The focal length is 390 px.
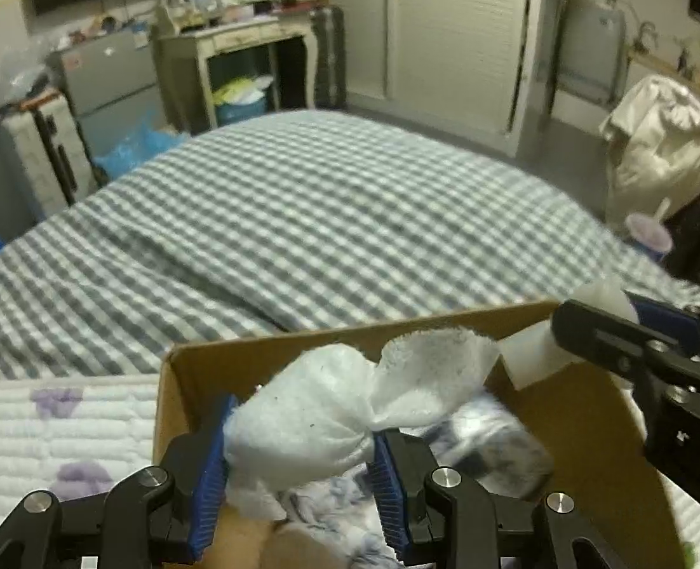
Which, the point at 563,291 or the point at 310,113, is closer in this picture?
the point at 563,291

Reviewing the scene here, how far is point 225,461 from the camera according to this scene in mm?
90

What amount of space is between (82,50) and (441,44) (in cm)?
176.3

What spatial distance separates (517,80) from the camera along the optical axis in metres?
1.724

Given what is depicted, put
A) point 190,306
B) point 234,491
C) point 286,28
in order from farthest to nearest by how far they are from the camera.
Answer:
1. point 286,28
2. point 190,306
3. point 234,491

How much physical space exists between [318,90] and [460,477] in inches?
94.57

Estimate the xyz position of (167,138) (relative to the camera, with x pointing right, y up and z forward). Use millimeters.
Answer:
(-636, 537, 1227)

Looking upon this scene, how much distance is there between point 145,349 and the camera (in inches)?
10.00

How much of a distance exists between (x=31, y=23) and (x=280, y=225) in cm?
177.3

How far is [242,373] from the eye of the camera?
0.544 ft

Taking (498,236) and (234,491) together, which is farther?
(498,236)

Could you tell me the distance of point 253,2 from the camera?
161.9cm

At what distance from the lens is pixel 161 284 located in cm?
30.4

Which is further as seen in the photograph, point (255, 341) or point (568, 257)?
point (568, 257)

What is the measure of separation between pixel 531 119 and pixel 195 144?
2.180 meters

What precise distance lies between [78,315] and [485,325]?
29.5 centimetres

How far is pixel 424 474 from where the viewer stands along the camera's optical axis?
8.1 cm

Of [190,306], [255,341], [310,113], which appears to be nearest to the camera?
[255,341]

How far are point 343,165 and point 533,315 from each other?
0.296m

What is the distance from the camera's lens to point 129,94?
1310 mm

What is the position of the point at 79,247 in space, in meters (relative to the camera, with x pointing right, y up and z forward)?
(-0.268, 0.041, 0.325)

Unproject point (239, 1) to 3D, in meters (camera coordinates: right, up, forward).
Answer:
(-0.510, 1.494, 1.601)

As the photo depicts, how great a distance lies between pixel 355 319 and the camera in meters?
0.304
